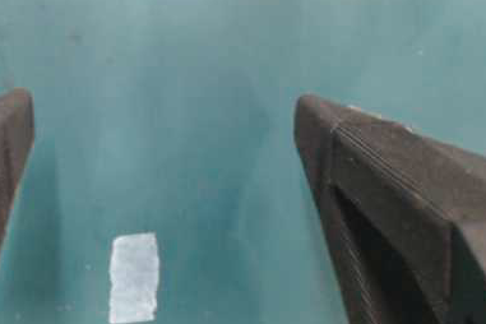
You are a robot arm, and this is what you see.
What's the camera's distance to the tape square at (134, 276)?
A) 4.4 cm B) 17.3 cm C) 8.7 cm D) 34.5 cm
B
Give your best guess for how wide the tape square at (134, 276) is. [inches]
0.4 in
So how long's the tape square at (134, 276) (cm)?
1.9 cm
